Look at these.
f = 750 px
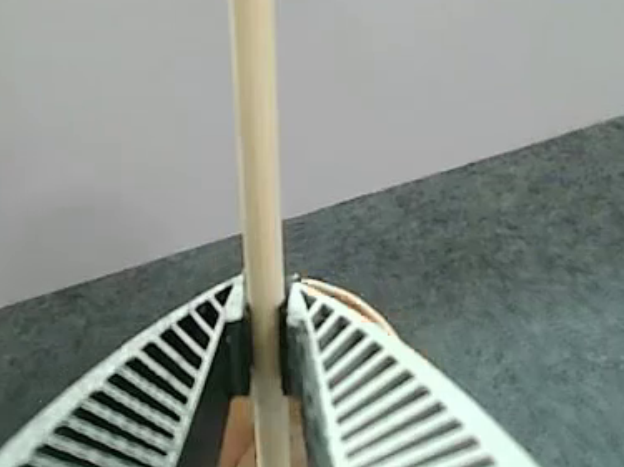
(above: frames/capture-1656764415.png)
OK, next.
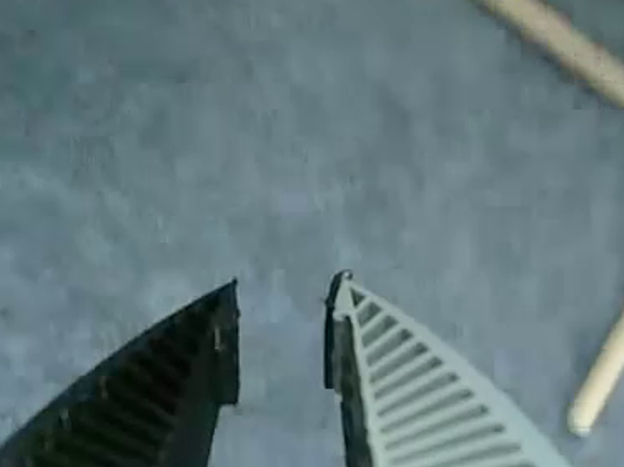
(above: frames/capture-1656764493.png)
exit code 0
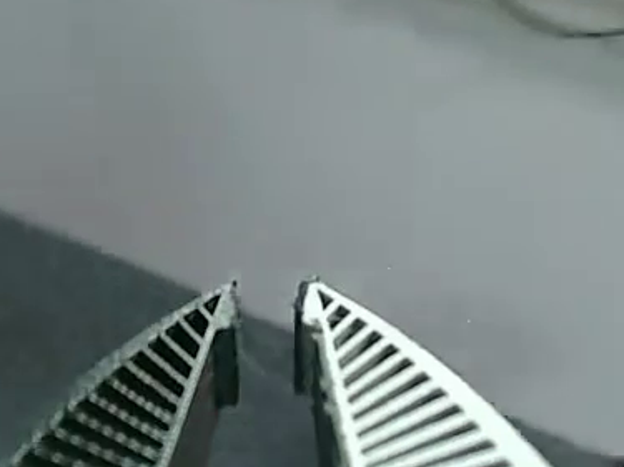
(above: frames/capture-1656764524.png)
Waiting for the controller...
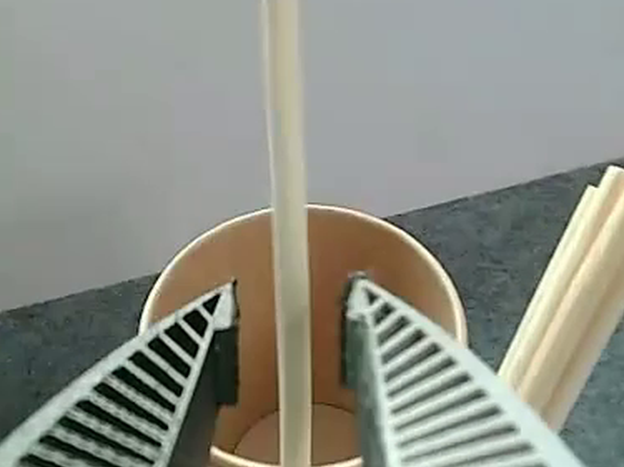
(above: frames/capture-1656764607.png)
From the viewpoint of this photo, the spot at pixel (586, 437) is thirty-five centimetres away.
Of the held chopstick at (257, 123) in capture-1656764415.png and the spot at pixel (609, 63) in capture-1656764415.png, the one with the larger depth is the spot at pixel (609, 63) in capture-1656764415.png.
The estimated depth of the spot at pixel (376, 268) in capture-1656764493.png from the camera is eighteen centimetres.
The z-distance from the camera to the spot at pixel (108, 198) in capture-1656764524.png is forty-three centimetres.
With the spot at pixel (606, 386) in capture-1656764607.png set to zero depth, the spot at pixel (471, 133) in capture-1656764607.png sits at seven centimetres.
